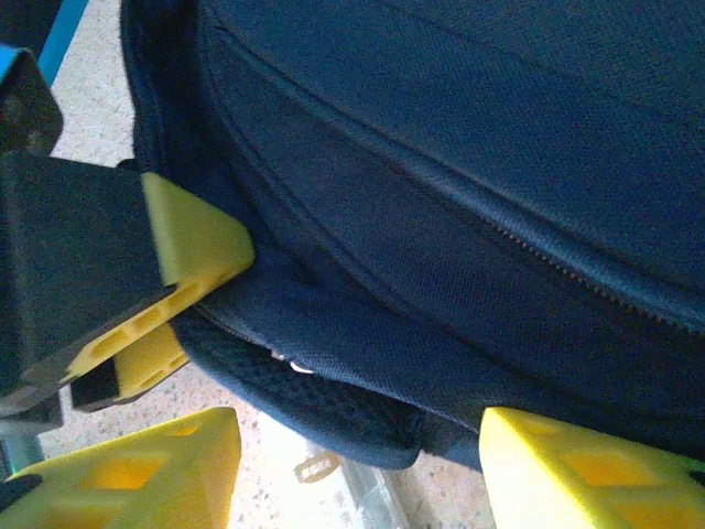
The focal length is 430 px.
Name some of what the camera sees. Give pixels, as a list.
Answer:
- backpack (440, 198)

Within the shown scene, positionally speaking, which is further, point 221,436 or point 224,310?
point 224,310

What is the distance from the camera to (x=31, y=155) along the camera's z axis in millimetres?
111

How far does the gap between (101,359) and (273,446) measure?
0.335ft

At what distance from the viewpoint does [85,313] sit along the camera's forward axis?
0.102 m

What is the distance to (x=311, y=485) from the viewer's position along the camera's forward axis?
0.557ft

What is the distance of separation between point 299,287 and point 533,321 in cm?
6.2

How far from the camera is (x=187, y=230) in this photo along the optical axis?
0.390ft

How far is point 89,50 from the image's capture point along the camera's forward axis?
0.364m

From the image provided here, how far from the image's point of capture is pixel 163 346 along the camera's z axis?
16.3 cm

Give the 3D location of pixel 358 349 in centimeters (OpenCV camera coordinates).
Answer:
(0.1, 1.9, 10.4)

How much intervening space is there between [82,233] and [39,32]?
0.486 m

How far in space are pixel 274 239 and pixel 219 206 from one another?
0.086ft

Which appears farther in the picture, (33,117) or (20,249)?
(33,117)

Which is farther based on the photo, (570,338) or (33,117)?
(33,117)

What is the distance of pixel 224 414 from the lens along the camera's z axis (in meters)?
0.085

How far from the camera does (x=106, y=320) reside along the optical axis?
103mm

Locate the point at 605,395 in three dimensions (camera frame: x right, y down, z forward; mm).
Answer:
(50, 25, 86)
